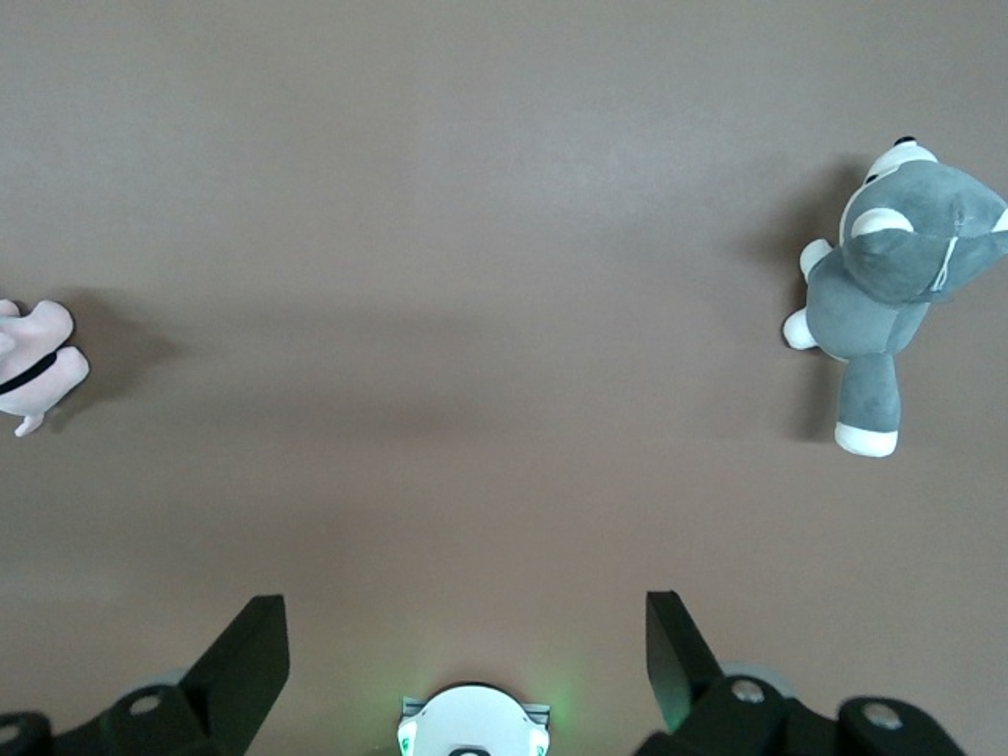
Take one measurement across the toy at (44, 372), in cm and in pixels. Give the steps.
Actual size ≈ 11.5 cm
Endpoints: (44, 301), (44, 413)
Size in the image = 413 - 301 = 112 px
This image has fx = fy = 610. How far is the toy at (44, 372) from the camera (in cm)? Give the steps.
Distance from the camera = focal length * actual size / size in the image = 610 * 11.5 / 112 = 62.6 cm
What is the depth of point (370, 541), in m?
0.70
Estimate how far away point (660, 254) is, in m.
0.62
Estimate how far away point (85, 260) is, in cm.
62.3
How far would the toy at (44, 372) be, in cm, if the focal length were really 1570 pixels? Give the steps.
Distance from the camera = focal length * actual size / size in the image = 1570 * 11.5 / 112 = 161.2 cm
